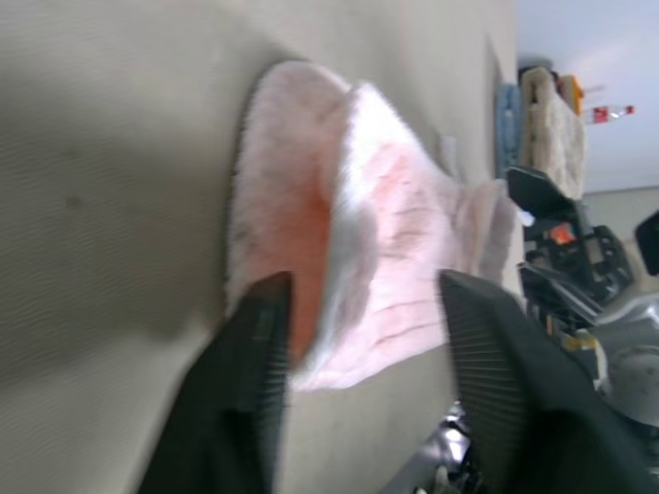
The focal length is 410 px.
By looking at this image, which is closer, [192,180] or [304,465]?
[192,180]

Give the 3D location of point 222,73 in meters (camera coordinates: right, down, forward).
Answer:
(-0.029, -0.049, 0.111)

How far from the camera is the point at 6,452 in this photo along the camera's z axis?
66mm

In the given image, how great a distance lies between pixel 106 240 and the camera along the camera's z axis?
0.269 feet

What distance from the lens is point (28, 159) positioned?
0.070 m

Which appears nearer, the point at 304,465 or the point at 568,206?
the point at 304,465

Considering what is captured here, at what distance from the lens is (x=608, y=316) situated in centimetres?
26.0

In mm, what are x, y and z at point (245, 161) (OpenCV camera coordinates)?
(-23, -25, 113)

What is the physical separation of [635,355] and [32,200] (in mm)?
403

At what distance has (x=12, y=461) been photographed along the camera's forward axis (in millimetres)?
67

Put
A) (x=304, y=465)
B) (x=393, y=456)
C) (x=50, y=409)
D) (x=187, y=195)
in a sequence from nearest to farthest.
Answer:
1. (x=50, y=409)
2. (x=187, y=195)
3. (x=304, y=465)
4. (x=393, y=456)

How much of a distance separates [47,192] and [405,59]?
215 mm

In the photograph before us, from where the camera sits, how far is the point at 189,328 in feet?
0.321

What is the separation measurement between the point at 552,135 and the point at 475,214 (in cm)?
30.9

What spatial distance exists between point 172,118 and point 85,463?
0.076 m

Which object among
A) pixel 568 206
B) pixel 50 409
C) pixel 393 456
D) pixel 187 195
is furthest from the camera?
pixel 568 206

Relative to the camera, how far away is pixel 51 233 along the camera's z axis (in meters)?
0.073

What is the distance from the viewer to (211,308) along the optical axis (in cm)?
10.4

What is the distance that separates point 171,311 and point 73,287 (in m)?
0.023

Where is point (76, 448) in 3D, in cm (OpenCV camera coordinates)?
(-4.8, 3.8, 7.6)

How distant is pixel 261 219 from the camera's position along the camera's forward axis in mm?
114

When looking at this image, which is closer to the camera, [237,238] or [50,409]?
[50,409]

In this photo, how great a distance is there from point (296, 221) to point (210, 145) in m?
0.033
